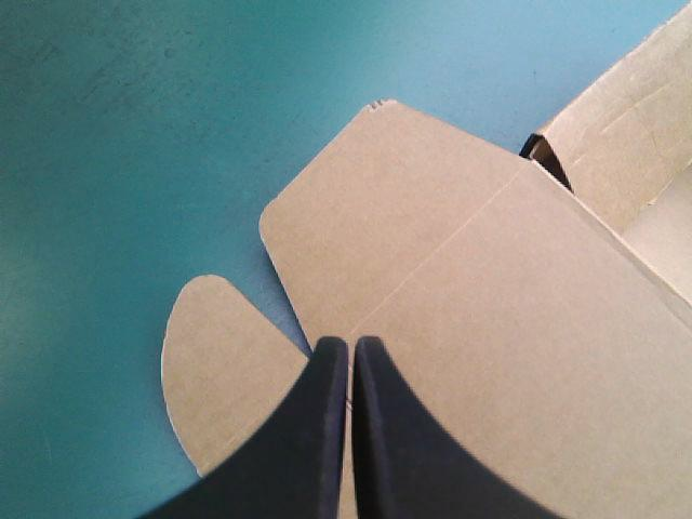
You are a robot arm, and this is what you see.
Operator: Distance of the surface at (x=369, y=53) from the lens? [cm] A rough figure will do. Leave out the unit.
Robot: 44
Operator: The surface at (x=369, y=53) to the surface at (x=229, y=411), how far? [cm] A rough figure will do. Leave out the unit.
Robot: 29
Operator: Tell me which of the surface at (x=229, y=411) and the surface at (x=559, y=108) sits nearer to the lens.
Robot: surface at (x=229, y=411)
